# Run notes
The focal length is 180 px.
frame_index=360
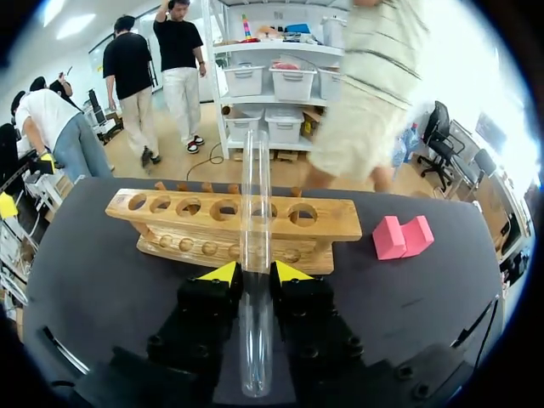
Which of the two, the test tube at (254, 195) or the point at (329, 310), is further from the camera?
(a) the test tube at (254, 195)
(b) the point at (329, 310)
a
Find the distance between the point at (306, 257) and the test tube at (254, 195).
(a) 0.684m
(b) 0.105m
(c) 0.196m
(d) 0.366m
b
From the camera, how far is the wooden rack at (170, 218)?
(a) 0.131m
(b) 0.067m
a
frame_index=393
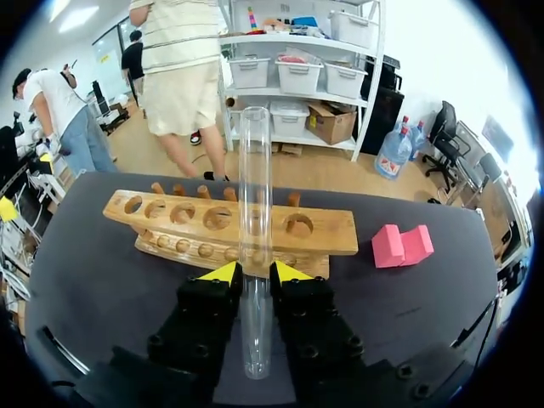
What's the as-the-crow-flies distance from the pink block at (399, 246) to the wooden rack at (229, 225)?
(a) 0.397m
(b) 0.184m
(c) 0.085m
b
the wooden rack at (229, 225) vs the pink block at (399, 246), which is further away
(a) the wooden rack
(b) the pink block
b
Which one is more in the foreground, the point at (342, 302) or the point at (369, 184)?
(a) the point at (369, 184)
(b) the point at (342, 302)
b
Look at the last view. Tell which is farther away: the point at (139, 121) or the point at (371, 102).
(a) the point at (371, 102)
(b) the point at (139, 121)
b
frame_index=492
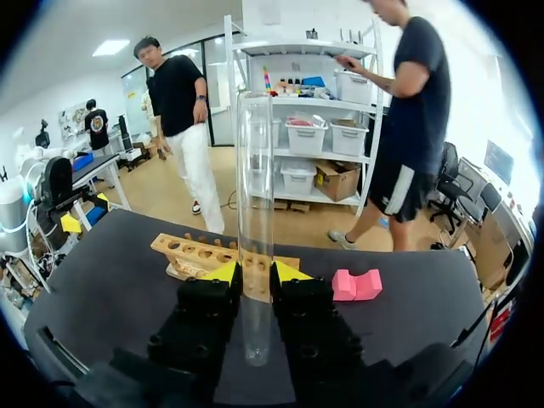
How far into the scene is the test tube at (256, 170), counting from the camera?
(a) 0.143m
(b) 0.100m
b
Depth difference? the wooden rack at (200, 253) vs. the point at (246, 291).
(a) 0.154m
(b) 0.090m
a
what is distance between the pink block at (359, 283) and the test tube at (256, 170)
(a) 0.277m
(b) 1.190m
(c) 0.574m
a
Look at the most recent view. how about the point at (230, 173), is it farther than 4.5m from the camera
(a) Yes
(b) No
b
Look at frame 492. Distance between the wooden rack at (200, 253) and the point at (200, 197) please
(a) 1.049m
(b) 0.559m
a
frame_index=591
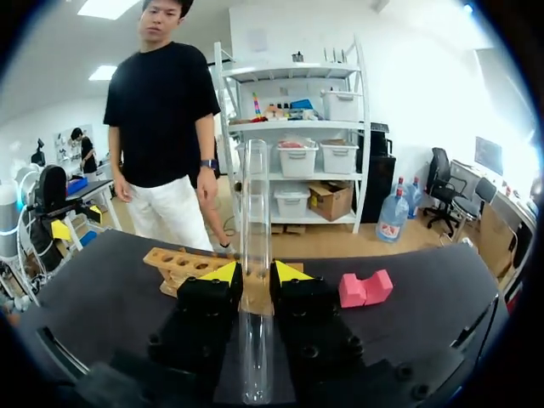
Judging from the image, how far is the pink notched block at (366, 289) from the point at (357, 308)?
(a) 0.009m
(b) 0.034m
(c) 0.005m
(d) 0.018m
b
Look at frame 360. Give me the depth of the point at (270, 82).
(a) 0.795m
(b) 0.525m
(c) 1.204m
c
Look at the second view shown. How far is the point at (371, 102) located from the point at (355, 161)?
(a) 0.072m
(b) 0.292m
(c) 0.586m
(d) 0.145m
c
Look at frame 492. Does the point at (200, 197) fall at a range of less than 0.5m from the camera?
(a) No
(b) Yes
a
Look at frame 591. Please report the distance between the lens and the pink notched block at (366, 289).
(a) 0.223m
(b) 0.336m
a
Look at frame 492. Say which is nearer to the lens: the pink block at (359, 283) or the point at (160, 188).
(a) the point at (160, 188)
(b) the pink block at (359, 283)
b
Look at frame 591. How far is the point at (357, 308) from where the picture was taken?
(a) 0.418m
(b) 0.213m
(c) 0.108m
b
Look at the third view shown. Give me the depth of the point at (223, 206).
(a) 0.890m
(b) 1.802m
b
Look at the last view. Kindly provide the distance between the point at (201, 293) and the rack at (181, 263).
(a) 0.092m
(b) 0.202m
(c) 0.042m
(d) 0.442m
b
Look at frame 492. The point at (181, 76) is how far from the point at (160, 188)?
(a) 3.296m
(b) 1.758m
b
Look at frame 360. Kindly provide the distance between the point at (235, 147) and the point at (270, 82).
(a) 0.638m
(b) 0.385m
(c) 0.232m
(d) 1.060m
a
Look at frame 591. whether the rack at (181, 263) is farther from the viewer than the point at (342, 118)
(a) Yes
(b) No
b
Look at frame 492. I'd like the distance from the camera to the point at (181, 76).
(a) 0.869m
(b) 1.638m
a
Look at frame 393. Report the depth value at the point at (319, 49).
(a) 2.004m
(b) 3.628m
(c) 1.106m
c
